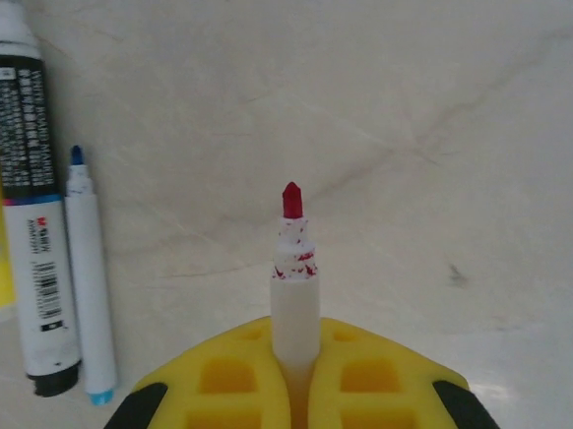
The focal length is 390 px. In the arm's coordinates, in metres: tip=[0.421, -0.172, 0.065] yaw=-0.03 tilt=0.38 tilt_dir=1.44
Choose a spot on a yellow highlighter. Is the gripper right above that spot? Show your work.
Yellow highlighter: at (4, 298)
Where the gripper would land: (293, 286)
Gap right in the picture ≈ -0.092 m
Gap up in the picture ≈ 0.001 m
Picture right, in the arm's axes = (cos(yaw), sin(yaw)) = (cos(-0.03), sin(-0.03)) = (1.000, -0.030)
Picture up, in the arm's axes = (-sin(yaw), cos(yaw)) = (0.030, 1.000)
Move = gap right × picture right + gap up × picture up = -0.092 × (1.000, -0.030) + 0.001 × (0.030, 1.000) = (-0.092, 0.004) m
Target = tip + move = (0.421, -0.172) + (-0.092, 0.004) = (0.329, -0.168) m
Length of the move = √((-0.092)² + 0.004²) = 0.092 m
Lined up (within 0.02 m)? 0.092 ≥ 0.02, so no
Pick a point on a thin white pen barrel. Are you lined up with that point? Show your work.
Thin white pen barrel: at (83, 216)
Where the gripper would land: (293, 286)
Gap right in the picture ≈ -0.067 m
Gap up in the picture ≈ 0.027 m
Picture right, in the arm's axes = (cos(yaw), sin(yaw)) = (cos(-0.03), sin(-0.03)) = (1.000, -0.030)
Picture up, in the arm's axes = (-sin(yaw), cos(yaw)) = (0.030, 1.000)
Move = gap right × picture right + gap up × picture up = -0.067 × (1.000, -0.030) + 0.027 × (0.030, 1.000) = (-0.066, 0.029) m
Target = tip + move = (0.421, -0.172) + (-0.066, 0.029) = (0.355, -0.143) m
Length of the move = √((-0.066)² + 0.029²) = 0.072 m
Lined up (within 0.02 m)? 0.072 ≥ 0.02, so no
